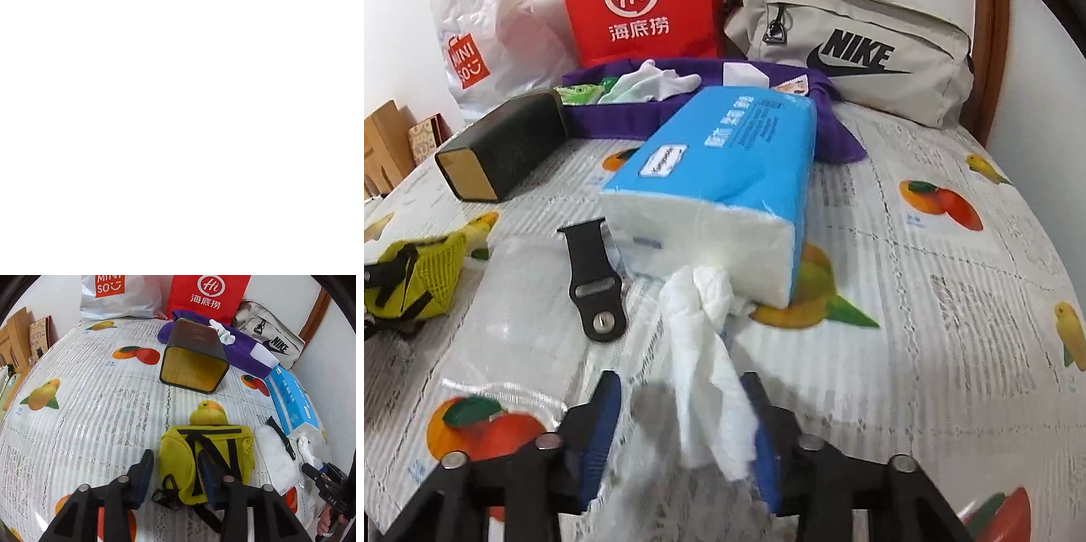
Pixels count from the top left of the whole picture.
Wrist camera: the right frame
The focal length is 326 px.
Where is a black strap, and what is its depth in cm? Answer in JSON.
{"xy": [594, 281], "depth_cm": 16.8}
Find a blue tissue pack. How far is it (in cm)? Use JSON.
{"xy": [725, 165], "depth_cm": 13.1}
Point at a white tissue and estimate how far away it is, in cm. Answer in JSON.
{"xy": [710, 361], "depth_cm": 11.6}
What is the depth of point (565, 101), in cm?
31.7
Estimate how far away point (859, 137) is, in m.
0.260
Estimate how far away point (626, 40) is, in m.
0.383
